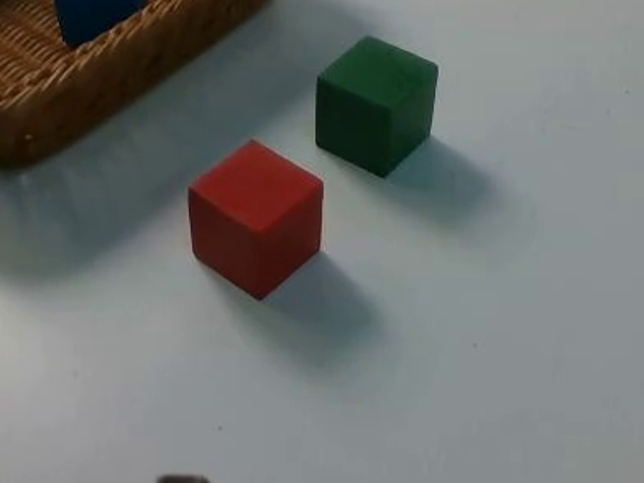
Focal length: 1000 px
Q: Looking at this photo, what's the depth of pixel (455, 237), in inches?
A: 21.5
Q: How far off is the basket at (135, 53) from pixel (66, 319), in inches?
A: 6.7
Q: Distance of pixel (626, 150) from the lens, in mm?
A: 601
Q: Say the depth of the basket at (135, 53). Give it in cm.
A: 57.6
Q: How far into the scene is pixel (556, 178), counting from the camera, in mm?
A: 581
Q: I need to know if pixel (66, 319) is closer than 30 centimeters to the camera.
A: No.
